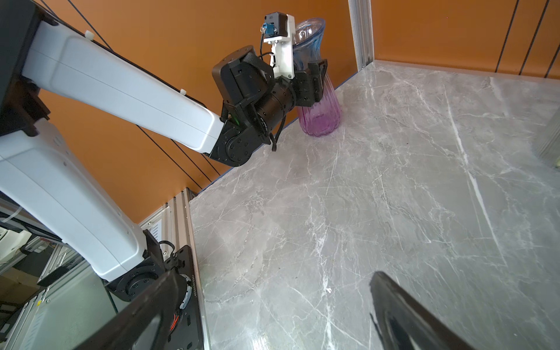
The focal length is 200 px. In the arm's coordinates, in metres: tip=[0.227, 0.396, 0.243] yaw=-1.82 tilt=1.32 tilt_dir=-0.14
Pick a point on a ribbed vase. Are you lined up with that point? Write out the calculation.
Ribbed vase: at (318, 115)
Going straight down, the gripper lands at: (349, 348)
Error right in the image ≈ 0.050 m, ignoring height (the point only appears left of the landing spot because of the viewpoint)
Error up in the image ≈ 0.394 m
Image right, in the arm's axes = (cos(yaw), sin(yaw)) = (cos(-1.82), sin(-1.82)) = (-0.247, -0.969)
Image up, in the arm's axes = (-sin(yaw), cos(yaw)) = (0.969, -0.247)
Move = error right × image right + error up × image up = 0.050 × (-0.247, -0.969) + 0.394 × (0.969, -0.247) = (0.369, -0.146) m
New position = tip + move = (0.227, 0.396) + (0.369, -0.146) = (0.596, 0.250) m
Length of the move = √(0.369² + (-0.146)²) = 0.397 m
Lined up (within 0.02 m)? 0.397 ≥ 0.02, so no
